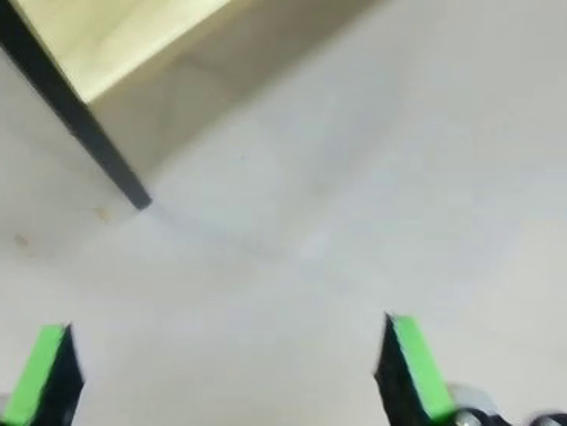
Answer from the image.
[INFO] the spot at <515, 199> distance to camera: 15 in.
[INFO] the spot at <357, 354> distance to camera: 14 in.
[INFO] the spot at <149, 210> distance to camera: 14 in.
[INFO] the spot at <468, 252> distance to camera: 14 in.
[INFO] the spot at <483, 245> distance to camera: 14 in.
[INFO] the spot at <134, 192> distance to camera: 12 in.
